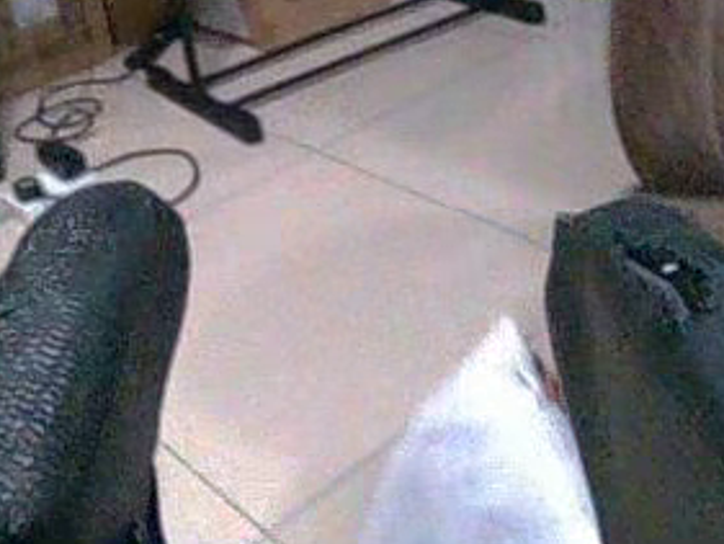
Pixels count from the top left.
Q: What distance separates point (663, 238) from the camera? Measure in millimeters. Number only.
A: 83
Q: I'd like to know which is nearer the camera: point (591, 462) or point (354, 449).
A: point (591, 462)
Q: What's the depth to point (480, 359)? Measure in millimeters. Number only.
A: 713
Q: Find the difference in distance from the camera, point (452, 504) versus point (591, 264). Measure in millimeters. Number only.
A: 545
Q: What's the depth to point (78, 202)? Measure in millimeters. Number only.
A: 92
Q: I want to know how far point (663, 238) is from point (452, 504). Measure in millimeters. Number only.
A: 567
